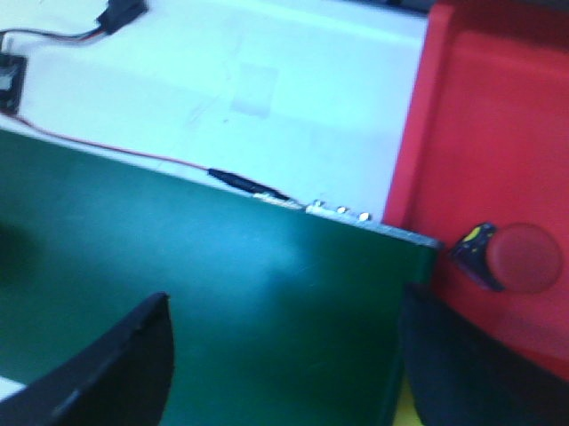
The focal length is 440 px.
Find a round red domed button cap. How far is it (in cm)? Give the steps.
Pixel: (524, 256)
Edge pixels: (524, 224), (524, 291)
Size in pixels = 291 − 224 = 67 px
True size ≈ 3.6 cm
Depth = focal length × true size / size in pixels = 440 × 3.6 / 67 = 23.6 cm
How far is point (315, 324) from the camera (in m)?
0.246
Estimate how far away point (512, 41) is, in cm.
31.6
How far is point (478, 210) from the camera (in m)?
0.311
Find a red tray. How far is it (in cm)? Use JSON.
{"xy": [484, 153], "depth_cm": 31.4}
